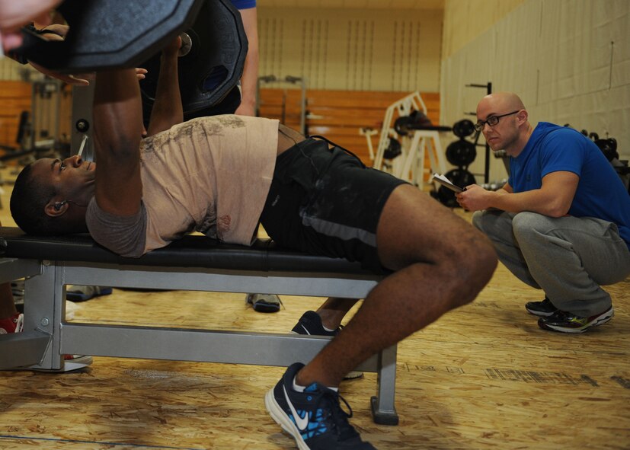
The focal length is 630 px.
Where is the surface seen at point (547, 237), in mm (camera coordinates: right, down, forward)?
(827, 43, 2234)

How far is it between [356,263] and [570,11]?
4.51 meters

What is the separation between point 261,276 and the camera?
1470mm

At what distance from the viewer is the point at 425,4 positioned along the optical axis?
40.3 feet

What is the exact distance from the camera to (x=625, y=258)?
7.58ft

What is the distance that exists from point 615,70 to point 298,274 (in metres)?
3.44

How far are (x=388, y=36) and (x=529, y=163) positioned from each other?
10.8m

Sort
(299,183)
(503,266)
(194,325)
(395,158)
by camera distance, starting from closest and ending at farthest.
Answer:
1. (299,183)
2. (194,325)
3. (503,266)
4. (395,158)

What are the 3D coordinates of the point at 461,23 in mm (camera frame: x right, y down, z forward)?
(2318, -3199, 9945)

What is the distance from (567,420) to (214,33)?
1395mm

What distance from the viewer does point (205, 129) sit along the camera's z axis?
142 cm

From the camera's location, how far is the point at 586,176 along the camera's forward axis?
2.32 meters

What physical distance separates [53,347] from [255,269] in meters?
0.57

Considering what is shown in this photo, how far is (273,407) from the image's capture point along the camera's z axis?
1306 mm

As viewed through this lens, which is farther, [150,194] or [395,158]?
[395,158]

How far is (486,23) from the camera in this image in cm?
817

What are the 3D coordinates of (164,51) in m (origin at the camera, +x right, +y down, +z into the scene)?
(-0.38, -0.44, 1.59)

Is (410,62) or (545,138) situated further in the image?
(410,62)

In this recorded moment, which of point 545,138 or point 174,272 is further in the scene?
point 545,138

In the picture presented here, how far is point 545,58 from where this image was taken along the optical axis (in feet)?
18.4

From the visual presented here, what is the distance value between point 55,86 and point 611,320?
9.52 m

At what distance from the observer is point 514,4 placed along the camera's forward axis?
6816 mm

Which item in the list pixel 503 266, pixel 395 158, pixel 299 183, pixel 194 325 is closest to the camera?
pixel 299 183
